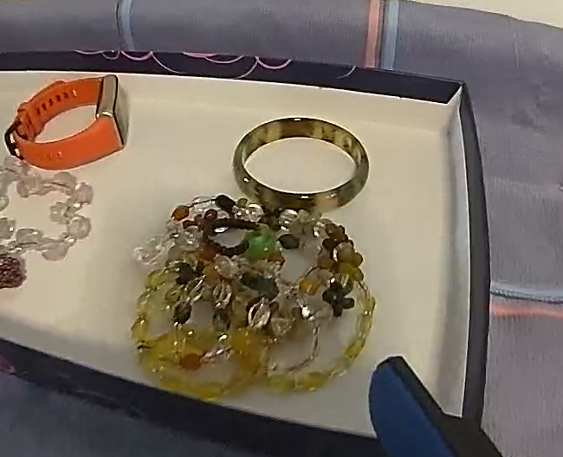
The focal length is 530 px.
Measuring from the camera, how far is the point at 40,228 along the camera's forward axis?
0.22m

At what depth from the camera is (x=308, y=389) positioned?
168 mm

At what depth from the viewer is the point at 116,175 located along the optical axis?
0.796 feet

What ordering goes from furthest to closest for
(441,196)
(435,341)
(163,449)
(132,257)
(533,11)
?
(533,11) → (441,196) → (132,257) → (435,341) → (163,449)

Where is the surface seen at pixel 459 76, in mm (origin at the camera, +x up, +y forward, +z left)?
(90, 304, -112)

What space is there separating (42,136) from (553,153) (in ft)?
0.91

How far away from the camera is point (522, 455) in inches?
5.89

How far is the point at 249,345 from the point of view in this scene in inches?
6.48

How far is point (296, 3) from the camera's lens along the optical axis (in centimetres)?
30.9

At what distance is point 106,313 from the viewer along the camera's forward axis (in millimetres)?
188

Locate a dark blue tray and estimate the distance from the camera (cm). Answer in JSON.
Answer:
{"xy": [472, 249], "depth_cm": 18.6}

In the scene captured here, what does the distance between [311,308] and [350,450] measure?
0.06m

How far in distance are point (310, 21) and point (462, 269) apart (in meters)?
0.19

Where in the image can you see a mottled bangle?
(300, 163)

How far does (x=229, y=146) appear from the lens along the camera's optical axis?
0.26 meters

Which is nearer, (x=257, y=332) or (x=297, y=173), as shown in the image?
(x=257, y=332)

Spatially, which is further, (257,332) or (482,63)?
(482,63)

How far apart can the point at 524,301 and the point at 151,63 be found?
22.2 centimetres

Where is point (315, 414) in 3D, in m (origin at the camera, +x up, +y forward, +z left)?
(-0.058, 0.162, -0.013)

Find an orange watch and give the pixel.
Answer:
(73, 132)
